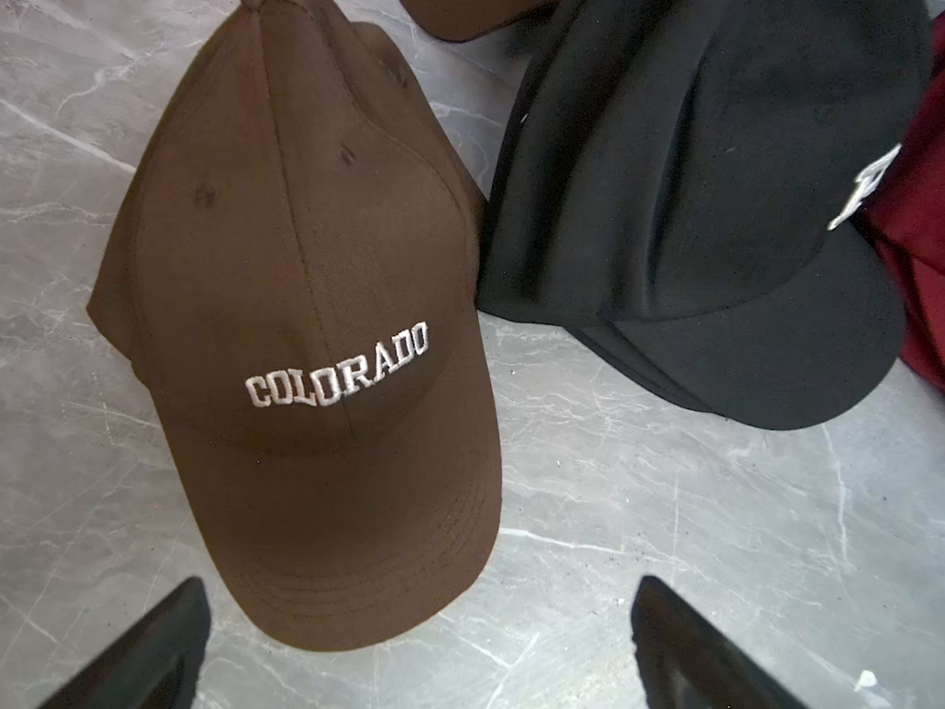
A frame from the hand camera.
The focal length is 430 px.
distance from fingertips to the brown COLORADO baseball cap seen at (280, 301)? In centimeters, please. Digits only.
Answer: 9.6
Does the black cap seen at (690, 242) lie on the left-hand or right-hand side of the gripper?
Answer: right
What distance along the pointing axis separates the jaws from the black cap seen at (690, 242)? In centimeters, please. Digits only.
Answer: 13.1
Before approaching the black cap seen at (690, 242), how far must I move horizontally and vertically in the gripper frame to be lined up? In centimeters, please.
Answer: right by 11.8 and up by 4.3
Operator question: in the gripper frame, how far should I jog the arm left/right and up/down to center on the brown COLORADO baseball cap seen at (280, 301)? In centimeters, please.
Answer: left by 4.8 and up by 3.8
